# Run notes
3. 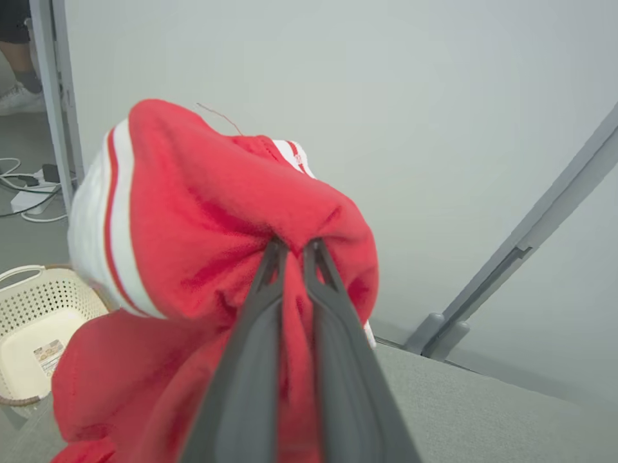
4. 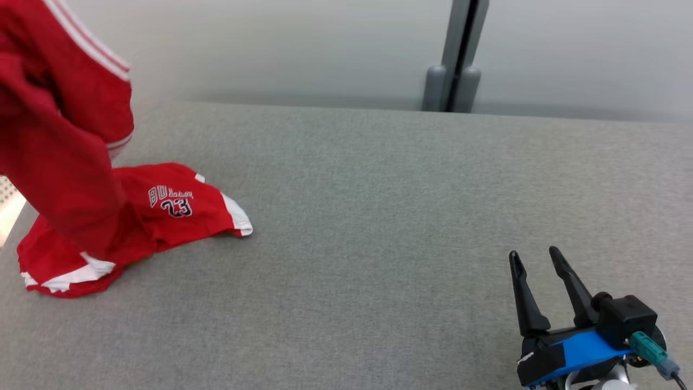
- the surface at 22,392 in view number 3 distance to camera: 591 millimetres
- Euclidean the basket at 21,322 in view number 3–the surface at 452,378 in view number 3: 880 millimetres
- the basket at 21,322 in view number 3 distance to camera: 676 millimetres
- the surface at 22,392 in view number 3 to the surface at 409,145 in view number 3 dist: 881 millimetres
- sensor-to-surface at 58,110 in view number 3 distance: 762 millimetres
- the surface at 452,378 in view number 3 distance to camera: 520 millimetres
